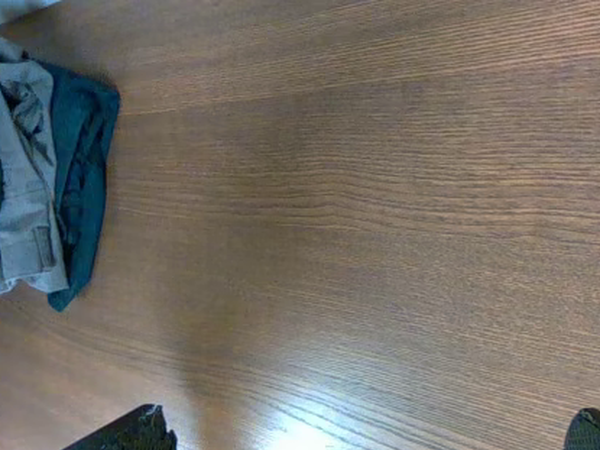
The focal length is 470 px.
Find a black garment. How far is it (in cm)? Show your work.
Pixel: (84, 102)
Edge pixels: (80, 77), (86, 284)
Apparent size = sqrt((86 - 80)**2 + (284 - 77)**2) = 207 px
Real size ~ 22.9 cm
Depth = focal length * real size / apparent size = 470 * 22.9 / 207 = 52.0 cm
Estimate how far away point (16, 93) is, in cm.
47.6
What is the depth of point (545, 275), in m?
0.280
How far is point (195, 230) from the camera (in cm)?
44.9
